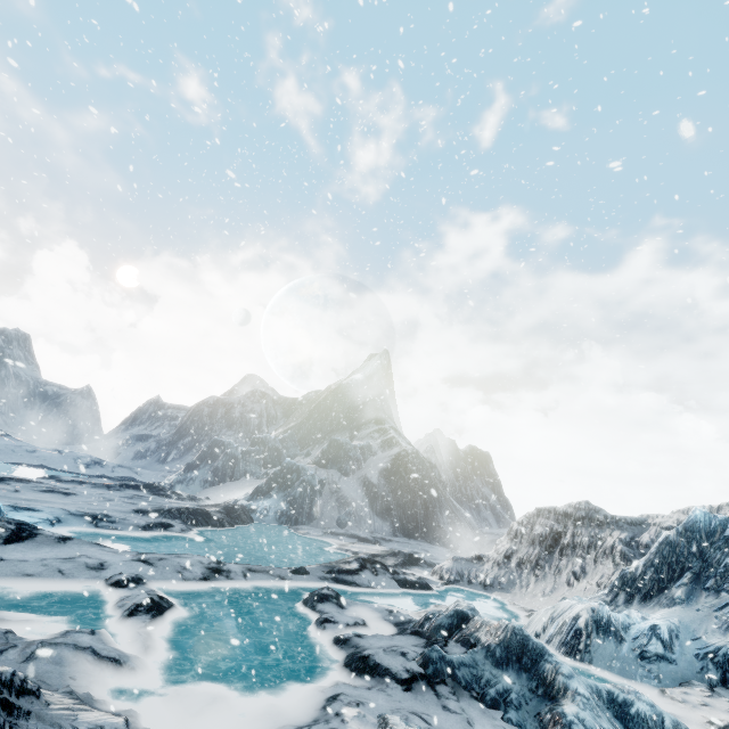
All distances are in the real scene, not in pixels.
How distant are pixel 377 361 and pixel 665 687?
68529 mm

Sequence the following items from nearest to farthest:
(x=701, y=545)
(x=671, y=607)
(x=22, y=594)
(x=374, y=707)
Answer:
(x=374, y=707)
(x=22, y=594)
(x=671, y=607)
(x=701, y=545)

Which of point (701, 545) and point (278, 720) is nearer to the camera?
point (278, 720)

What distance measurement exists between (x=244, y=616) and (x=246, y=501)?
25.1 metres

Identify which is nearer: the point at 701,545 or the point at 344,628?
the point at 344,628

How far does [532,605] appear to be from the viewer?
16.3m

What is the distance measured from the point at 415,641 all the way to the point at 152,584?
23.0ft

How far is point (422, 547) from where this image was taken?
32375 millimetres

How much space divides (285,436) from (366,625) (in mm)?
49652

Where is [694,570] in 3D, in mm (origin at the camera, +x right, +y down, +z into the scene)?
(12051, 7513, 13320)

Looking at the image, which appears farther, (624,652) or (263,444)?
(263,444)

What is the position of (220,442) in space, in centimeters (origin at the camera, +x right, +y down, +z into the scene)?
(-1925, 1042, 4869)

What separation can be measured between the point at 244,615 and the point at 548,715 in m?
7.10

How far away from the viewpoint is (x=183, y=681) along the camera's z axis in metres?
5.86

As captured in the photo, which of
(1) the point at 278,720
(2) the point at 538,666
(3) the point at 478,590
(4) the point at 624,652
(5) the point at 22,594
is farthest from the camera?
(3) the point at 478,590

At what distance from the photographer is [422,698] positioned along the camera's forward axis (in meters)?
6.16

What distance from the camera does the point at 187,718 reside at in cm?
488

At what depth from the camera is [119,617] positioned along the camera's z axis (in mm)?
7312

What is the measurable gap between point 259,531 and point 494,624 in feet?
77.5

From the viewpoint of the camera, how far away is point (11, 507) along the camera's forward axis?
15.0m

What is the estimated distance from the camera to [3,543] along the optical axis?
9.51m

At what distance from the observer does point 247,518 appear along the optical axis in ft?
95.0

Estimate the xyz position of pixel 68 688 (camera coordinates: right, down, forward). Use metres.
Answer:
(-3.68, 4.03, 4.54)
